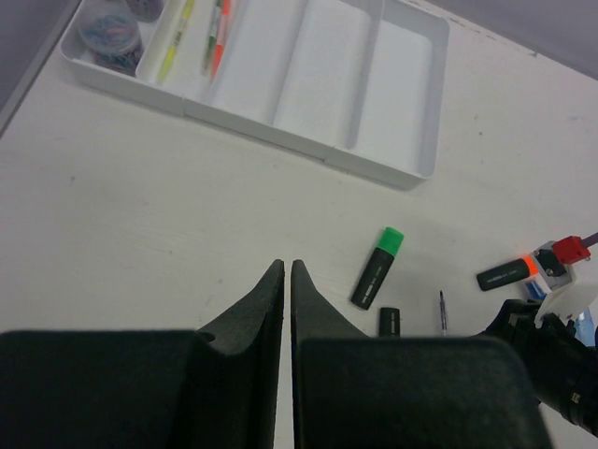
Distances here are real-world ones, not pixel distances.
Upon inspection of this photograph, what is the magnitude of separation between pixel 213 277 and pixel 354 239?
0.174 meters

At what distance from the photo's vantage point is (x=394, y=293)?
44.6 centimetres

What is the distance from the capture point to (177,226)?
402mm

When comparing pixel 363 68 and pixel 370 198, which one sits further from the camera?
pixel 363 68

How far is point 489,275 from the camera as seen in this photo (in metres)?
0.473

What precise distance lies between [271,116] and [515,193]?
372mm

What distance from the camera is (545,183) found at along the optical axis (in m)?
0.553

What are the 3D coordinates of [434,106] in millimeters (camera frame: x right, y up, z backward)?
(183, 170, -509)

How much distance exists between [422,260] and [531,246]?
0.180 m

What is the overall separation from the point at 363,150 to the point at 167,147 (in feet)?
0.805

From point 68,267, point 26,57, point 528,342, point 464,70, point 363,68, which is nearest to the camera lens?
point 528,342

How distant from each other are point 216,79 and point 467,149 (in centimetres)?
36.5

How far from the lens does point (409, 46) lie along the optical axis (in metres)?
0.550

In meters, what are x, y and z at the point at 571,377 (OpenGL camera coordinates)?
(0.207, -0.116, -0.279)

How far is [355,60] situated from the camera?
51.7 centimetres

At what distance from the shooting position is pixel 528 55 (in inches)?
24.32

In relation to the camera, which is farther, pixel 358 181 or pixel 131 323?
pixel 358 181

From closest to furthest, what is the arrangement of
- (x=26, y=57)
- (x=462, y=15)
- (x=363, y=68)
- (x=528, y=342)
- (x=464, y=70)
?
(x=528, y=342) < (x=26, y=57) < (x=363, y=68) < (x=464, y=70) < (x=462, y=15)

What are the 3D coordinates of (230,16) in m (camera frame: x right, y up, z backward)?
(-0.099, 0.280, -0.480)

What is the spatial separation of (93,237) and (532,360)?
43.2 cm

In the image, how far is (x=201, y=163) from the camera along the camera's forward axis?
0.427 meters

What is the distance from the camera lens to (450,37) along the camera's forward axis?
582 millimetres
